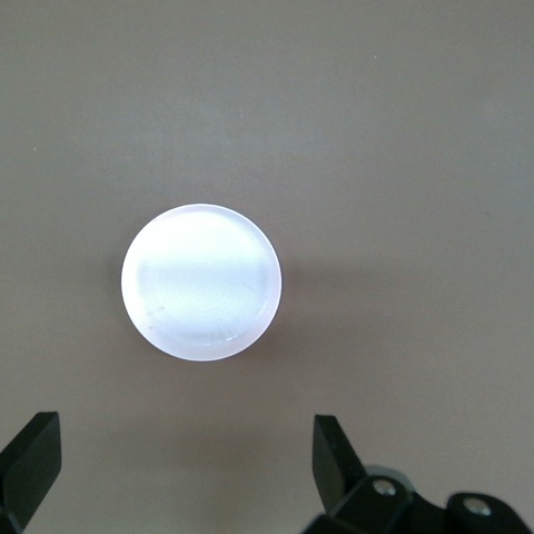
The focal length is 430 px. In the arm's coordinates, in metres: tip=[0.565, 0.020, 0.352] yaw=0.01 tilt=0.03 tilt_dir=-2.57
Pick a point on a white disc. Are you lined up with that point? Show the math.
White disc: pixel (200, 280)
Going straight down, the gripper lands at: (214, 280)
Offset right in the picture ≈ -0.017 m
Offset up in the picture ≈ -0.001 m
Picture right, in the arm's axes = (cos(yaw), sin(yaw)) = (cos(0.01), sin(0.01)) = (1.000, 0.010)
Picture up, in the arm's axes = (-sin(yaw), cos(yaw)) = (-0.010, 1.000)
Move = offset right · picture right + offset up · picture up = -0.017 · (1.000, 0.010) + (-0.001) · (-0.010, 1.000) = (-0.017, -0.001) m
Target = tip + move = (0.565, 0.020) + (-0.017, -0.001) = (0.548, 0.019) m
Distance to move = √((-0.017)² + (-0.001)²) = 0.017 m
Lined up (within 0.02 m)? 0.017 < 0.02, so yes
